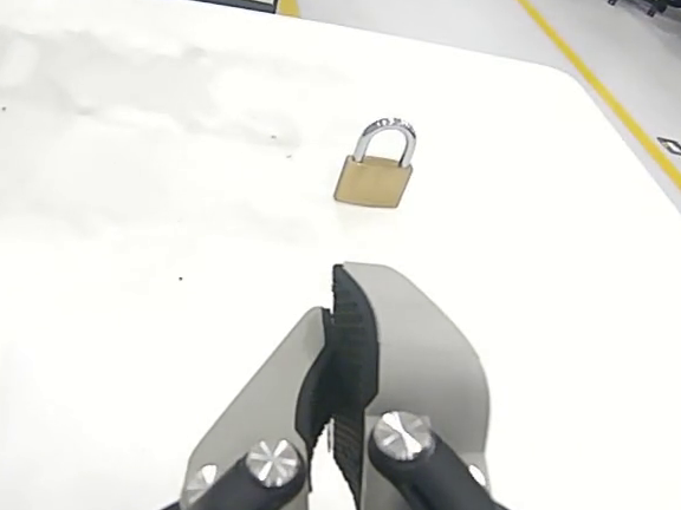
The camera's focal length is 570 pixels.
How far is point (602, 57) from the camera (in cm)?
294.1
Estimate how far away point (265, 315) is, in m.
0.299
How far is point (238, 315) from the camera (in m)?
0.294
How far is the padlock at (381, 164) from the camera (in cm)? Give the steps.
Actual size ~ 4.0 cm
Opposite edges: (353, 154), (410, 174)
Apparent size = sqrt((410 - 353)**2 + (174 - 154)**2) = 60 px
Distance = focal length * actual size / apparent size = 570 * 4.0 / 60 = 38.0 cm
